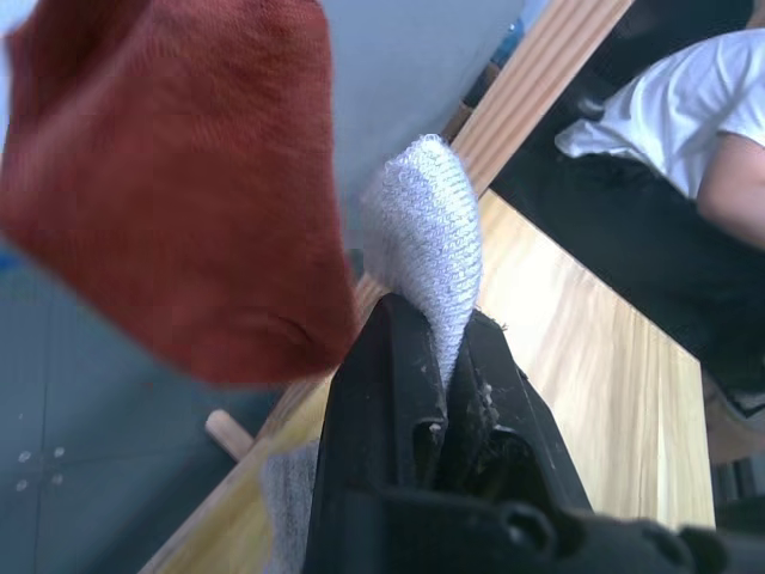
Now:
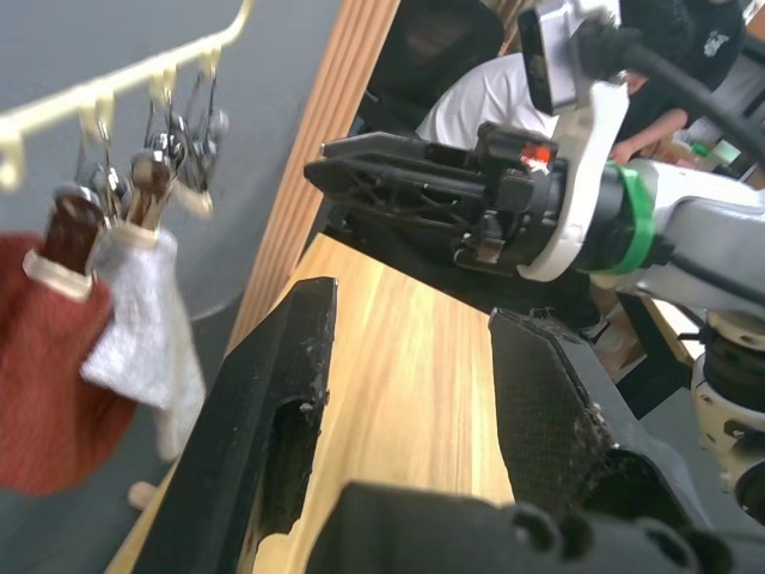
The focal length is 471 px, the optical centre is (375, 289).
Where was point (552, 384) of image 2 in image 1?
on the gripper
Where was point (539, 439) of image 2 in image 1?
on the gripper
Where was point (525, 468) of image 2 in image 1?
on the gripper
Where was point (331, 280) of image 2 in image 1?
moved
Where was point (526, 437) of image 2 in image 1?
on the gripper
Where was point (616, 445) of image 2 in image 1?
on the gripper
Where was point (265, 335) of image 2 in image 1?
on the gripper
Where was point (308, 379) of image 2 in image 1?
on the gripper
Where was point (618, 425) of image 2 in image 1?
on the gripper
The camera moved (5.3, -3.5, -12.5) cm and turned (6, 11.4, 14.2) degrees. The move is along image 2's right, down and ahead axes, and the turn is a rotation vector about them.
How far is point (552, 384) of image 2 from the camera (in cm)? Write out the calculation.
Match in image 1: it moves with the camera, so can't triangulate
Estimated depth ≈ 7.5 cm
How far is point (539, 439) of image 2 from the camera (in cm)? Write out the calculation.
Match in image 1: it moves with the camera, so can't triangulate
Estimated depth ≈ 7.7 cm
